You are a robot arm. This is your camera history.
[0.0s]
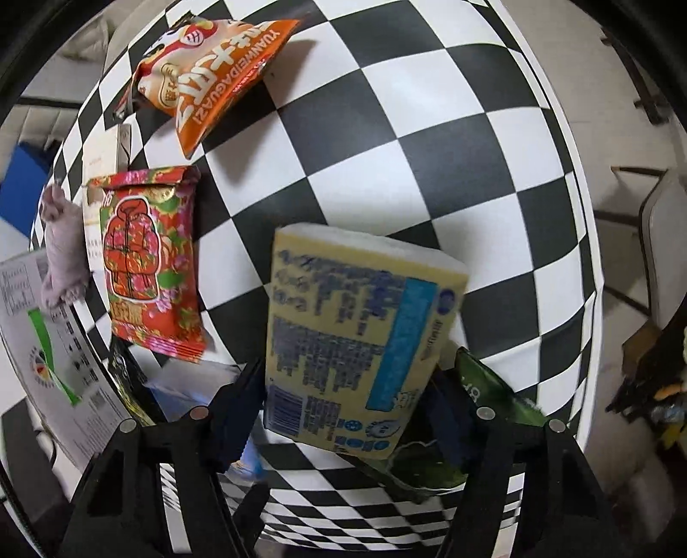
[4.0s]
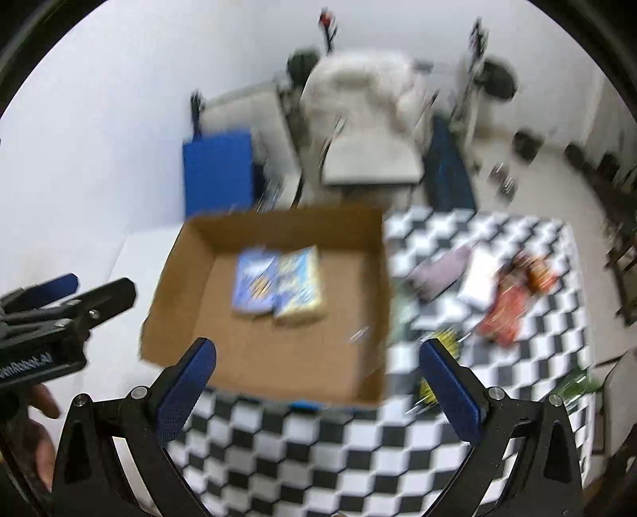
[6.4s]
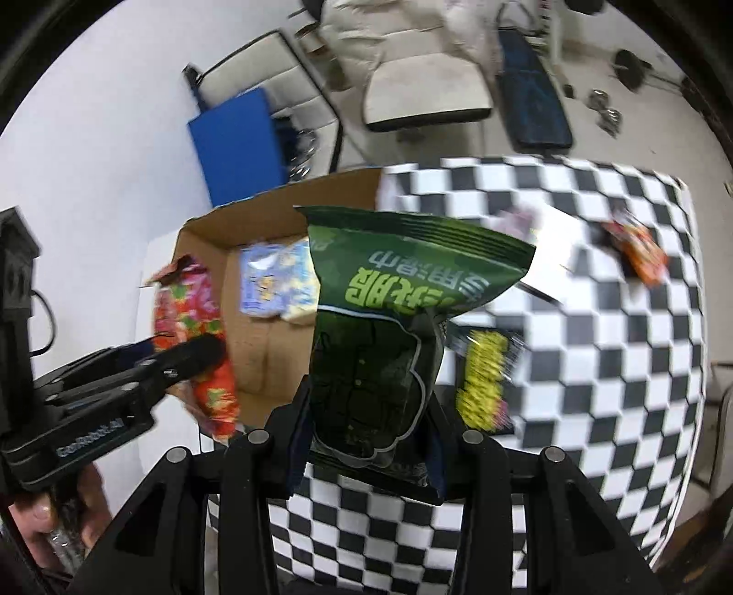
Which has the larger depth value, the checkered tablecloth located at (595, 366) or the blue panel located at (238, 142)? I think the blue panel.
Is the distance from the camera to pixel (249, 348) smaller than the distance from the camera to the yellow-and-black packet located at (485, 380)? no
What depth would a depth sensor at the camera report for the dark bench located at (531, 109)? I'd estimate 0.824 metres.
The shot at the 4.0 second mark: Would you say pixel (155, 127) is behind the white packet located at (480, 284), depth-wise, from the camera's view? yes
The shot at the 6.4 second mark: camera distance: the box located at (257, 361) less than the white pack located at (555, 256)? no
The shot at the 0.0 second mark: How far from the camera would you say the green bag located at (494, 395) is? 0.098 metres, roughly.
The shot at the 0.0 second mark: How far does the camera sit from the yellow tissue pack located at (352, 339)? 0.079 metres from the camera.
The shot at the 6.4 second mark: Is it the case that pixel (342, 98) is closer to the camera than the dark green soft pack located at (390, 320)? no
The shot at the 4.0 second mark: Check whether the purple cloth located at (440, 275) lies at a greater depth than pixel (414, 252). no
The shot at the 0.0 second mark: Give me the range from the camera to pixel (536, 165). 0.084 metres or so.
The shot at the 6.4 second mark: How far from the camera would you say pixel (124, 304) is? The camera is 0.567 metres from pixel (124, 304).
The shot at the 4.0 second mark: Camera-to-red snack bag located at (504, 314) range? Its depth is about 0.276 metres.
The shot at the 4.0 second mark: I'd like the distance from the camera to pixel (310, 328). 0.353 metres or so.
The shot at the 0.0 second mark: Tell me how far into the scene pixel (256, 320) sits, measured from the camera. Roughly 0.130 metres.
